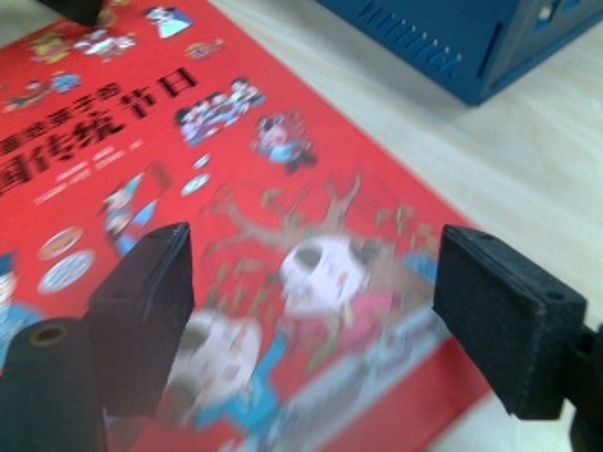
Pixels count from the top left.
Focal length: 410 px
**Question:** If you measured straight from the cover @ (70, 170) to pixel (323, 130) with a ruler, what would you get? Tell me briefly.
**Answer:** Straight line: 106 mm.

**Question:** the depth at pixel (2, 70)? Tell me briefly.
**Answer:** Looks like 199 mm.

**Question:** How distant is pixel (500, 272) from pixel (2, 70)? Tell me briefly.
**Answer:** Approximately 241 mm.

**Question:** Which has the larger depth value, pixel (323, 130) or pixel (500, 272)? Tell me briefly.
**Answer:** Pixel (323, 130) is the more distant one.

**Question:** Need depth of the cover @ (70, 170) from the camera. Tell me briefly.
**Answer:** It's roughly 165 mm from the lens.

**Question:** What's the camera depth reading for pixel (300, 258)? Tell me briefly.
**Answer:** Around 130 mm.

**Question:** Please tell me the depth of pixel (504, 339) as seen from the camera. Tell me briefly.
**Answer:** Estimated at 78 mm.

